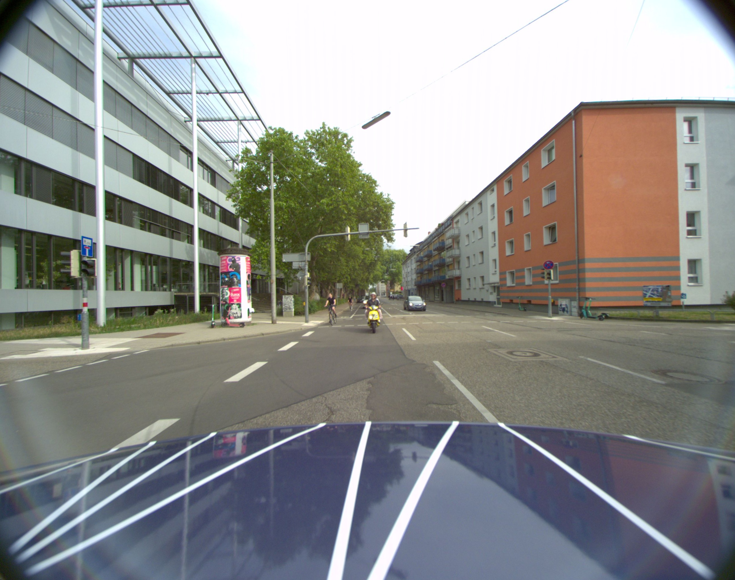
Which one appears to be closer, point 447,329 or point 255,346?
point 255,346

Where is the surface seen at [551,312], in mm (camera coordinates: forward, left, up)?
(17920, -12694, -1384)

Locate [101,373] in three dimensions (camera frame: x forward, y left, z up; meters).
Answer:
(6.16, 6.39, -1.92)

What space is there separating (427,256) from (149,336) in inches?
1774

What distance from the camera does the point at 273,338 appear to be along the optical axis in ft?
37.0

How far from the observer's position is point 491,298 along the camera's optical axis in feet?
87.8

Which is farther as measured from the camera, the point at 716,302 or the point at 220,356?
the point at 716,302

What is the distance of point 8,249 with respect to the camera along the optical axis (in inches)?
527

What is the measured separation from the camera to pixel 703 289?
1493 cm

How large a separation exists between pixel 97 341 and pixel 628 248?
26.5 metres

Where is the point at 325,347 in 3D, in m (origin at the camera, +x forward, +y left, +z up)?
(8.53, 1.45, -1.79)

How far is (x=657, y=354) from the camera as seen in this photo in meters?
6.94

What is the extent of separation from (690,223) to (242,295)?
26.2 m

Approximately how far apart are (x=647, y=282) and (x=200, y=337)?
77.7 feet

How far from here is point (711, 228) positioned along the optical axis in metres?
15.0

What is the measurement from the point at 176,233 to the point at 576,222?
31717 mm

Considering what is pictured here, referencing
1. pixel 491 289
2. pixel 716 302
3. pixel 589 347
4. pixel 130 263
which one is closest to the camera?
pixel 589 347

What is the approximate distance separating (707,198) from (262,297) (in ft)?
120

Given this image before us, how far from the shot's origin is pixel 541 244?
18.7m

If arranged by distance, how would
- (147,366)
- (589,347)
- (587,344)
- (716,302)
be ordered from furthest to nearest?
(716,302)
(587,344)
(589,347)
(147,366)

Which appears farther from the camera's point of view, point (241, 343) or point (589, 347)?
point (241, 343)

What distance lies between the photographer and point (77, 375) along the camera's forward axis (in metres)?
6.00

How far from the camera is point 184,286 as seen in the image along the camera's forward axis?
88.2ft
